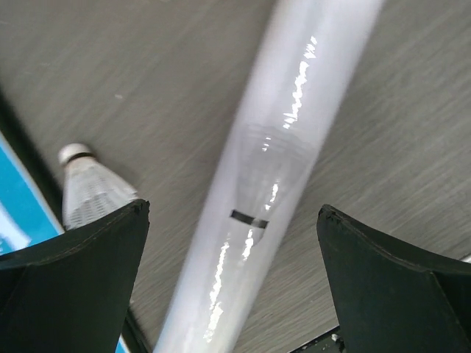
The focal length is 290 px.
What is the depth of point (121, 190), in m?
0.25
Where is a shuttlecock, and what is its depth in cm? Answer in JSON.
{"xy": [96, 191], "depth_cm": 24.0}
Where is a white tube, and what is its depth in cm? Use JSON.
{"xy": [314, 42], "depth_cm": 16.9}
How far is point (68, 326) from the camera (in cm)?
8.0
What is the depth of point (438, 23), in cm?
20.2
